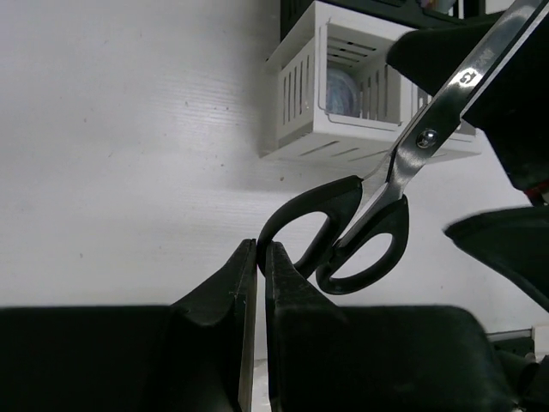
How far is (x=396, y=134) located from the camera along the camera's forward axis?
289 millimetres

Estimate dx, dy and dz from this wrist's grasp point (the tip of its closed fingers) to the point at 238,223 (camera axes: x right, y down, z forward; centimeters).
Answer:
(-3.7, -0.2, 22.0)

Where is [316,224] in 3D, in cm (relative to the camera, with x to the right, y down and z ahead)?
(4.7, 1.6, 40.5)

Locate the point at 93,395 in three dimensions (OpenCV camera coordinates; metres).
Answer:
(-0.016, 0.016, 0.029)

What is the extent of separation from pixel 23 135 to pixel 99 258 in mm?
129

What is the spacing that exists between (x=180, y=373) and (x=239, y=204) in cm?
32.9

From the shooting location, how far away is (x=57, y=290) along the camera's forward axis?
0.307 m

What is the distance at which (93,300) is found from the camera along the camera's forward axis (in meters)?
0.317

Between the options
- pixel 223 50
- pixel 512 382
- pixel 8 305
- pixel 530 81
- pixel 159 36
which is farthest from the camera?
pixel 512 382

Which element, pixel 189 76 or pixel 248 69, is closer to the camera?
pixel 189 76

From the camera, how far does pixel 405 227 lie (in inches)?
5.38

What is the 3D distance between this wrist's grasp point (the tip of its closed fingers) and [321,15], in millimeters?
209

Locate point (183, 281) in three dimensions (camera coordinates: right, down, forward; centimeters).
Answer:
(-9.7, 7.4, 34.7)

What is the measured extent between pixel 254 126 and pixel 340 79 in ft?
0.348

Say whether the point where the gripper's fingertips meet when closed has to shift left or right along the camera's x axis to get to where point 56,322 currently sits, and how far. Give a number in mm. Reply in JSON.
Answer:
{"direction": "left", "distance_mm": 17}

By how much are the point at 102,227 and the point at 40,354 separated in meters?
0.323

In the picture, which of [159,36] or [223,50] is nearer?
[159,36]

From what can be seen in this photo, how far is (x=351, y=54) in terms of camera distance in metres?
0.313

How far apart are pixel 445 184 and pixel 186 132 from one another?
0.366 metres

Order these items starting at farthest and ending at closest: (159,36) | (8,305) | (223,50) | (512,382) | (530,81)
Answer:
1. (512,382)
2. (223,50)
3. (159,36)
4. (8,305)
5. (530,81)

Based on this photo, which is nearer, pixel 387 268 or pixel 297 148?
pixel 387 268

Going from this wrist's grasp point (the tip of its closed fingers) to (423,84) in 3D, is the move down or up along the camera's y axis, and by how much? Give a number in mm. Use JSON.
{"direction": "up", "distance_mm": 71}

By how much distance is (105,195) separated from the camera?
32.2cm

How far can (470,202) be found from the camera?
0.501 meters

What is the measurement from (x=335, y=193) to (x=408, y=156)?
1.11 inches

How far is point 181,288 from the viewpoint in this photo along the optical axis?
0.347 metres

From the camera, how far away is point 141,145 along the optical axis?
33.4cm
